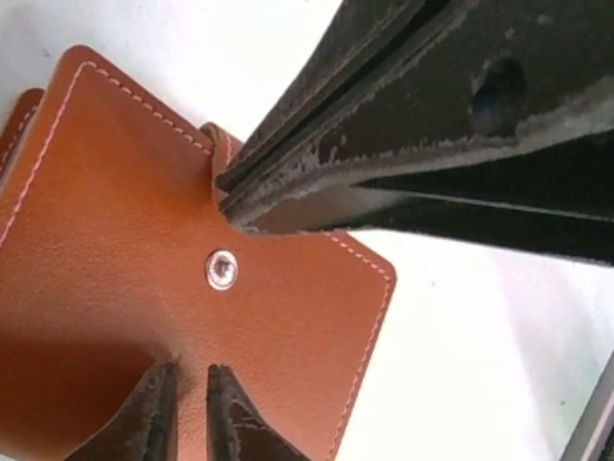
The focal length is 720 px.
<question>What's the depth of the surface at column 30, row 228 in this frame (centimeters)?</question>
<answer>Approximately 12.6cm.</answer>
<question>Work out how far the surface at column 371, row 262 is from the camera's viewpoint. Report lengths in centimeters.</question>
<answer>Approximately 18.8cm.</answer>
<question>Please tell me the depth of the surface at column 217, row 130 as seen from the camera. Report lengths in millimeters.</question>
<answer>Approximately 160mm.</answer>
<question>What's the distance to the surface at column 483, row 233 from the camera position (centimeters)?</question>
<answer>Approximately 12.9cm.</answer>
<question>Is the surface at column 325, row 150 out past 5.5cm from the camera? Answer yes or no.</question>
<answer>Yes.</answer>
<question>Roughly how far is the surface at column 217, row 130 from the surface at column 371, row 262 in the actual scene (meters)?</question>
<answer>Approximately 0.055m.</answer>
